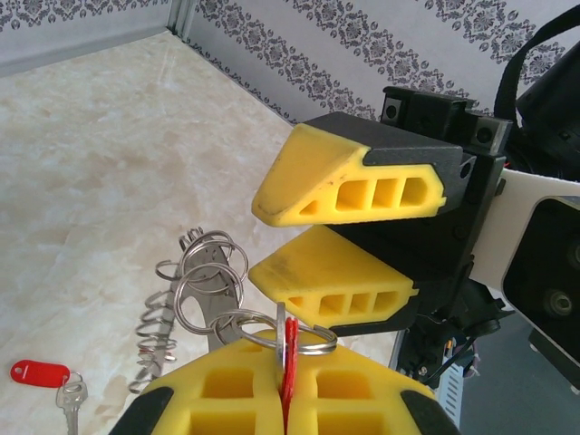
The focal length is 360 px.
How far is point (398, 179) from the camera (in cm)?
11.7
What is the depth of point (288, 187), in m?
0.113
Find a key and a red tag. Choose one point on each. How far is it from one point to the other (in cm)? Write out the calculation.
Key: at (73, 393), depth ≈ 33.7 cm
Red tag: at (27, 372), depth ≈ 32.6 cm
Difference in the image plane ≈ 4.4 cm
Depth difference = 33.7 − 32.6 = 1.1 cm
Distance = √(difference in the image plane² + depth difference²) = √(4.4² + 1.1²) = 4.5 cm
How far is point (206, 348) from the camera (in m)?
0.419
